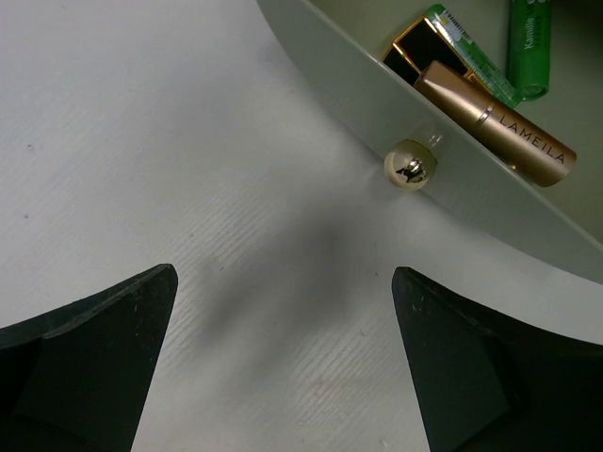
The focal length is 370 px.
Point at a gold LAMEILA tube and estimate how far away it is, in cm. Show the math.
Location: (499, 127)
Edge pixels: (420, 76), (565, 175)
Size in the image = sqrt((565 - 420)^2 + (175 - 76)^2) = 176 px
True size ≈ 8.4 cm
Distance = focal length * true size / size in the image = 370 * 8.4 / 176 = 17.7 cm
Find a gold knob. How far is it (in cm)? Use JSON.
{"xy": [412, 168], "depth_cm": 16.4}
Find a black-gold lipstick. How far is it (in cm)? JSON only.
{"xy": [412, 55], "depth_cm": 18.6}
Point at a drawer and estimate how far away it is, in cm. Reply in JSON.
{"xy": [347, 80], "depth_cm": 15.8}
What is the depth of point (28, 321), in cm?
8.8
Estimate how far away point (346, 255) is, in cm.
21.9
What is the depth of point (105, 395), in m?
0.096
